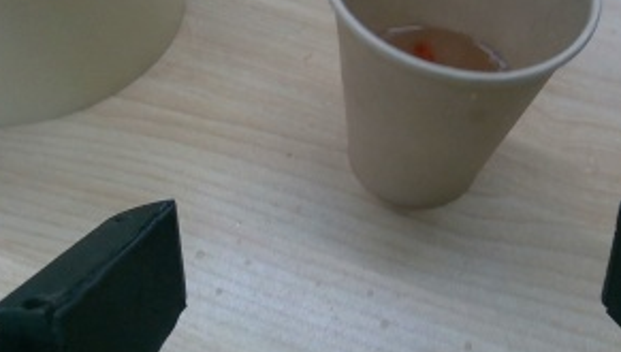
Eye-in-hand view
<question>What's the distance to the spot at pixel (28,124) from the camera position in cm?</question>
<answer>20.4 cm</answer>
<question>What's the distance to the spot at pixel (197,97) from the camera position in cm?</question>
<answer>21.0 cm</answer>
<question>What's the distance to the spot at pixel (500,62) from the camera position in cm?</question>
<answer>16.4 cm</answer>
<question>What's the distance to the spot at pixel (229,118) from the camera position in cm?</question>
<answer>20.3 cm</answer>
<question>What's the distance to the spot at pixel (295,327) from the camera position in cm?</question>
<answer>15.6 cm</answer>
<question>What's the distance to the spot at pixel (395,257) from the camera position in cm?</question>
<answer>16.7 cm</answer>
